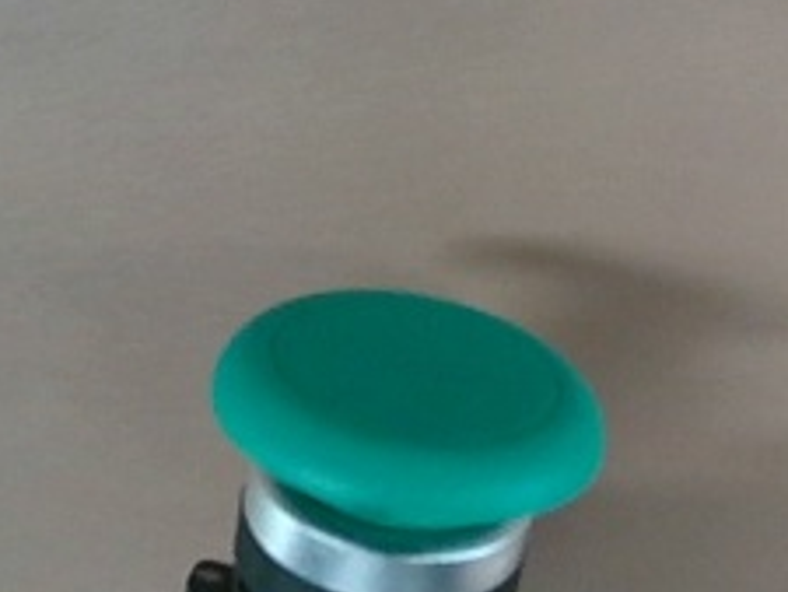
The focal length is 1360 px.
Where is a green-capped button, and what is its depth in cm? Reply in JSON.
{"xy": [415, 411], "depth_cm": 13.5}
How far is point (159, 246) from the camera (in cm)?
17.5
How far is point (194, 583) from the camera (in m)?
0.154
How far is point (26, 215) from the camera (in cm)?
17.7
